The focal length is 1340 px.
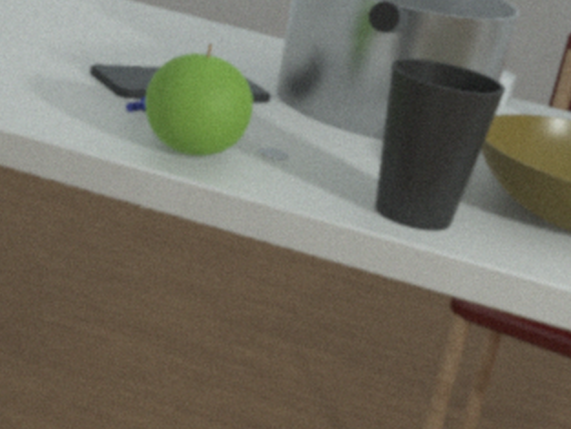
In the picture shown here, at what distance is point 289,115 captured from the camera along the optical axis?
45.73 inches

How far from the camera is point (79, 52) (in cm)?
121.9

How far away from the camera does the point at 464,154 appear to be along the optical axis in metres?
0.935

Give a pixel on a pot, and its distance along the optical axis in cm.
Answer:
[358, 59], 113.1 cm

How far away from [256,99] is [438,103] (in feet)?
0.959

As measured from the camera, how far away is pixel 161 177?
3.138 ft

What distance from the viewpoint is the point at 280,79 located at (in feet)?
3.979

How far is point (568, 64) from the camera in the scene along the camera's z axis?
238.3cm

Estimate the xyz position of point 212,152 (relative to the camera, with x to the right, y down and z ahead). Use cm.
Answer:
(-5.4, -4.6, 99.2)

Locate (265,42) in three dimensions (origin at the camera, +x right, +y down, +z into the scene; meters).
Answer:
(-0.021, -0.179, 1.403)

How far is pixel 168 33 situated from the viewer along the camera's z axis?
53.36 inches

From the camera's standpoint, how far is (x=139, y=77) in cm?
114.8

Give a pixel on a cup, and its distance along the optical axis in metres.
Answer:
(431, 139), 0.925 metres
